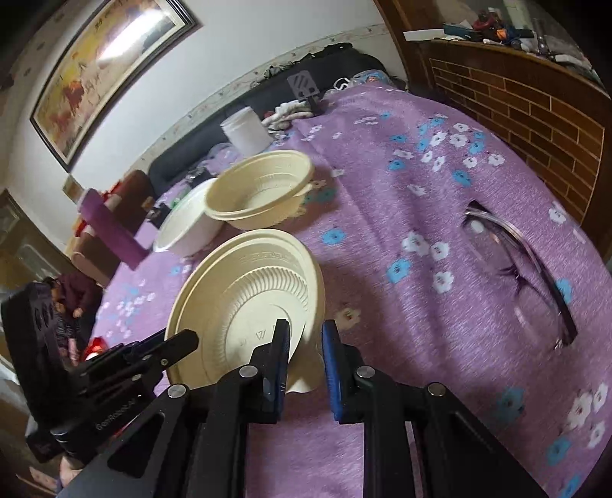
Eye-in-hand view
Does the spot at pixel [332, 131] lie beyond 25 cm of the camera? yes
depth of the spot at pixel [326, 454]
Measure in centimeters. Tell me briefly. Maybe 11.6 cm.
Distance of the spot at pixel [384, 330] from the lens, in centimeters? Answer in a sentence. Its depth is about 15.3 cm.
Who's farther from the camera here, the spot at pixel [452, 117] or the spot at pixel [302, 418]? Answer in a sentence. The spot at pixel [452, 117] lies farther out.
